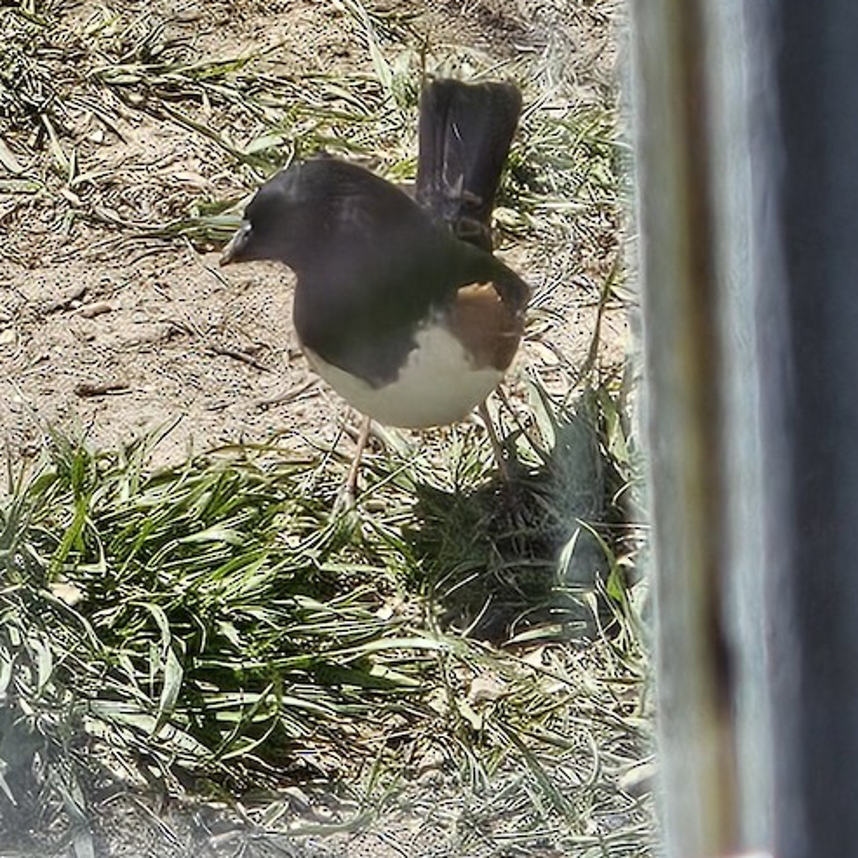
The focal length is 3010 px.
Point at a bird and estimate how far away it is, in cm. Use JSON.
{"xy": [402, 265], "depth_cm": 124.3}
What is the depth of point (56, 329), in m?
1.332
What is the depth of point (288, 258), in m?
1.262
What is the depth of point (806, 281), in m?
0.636
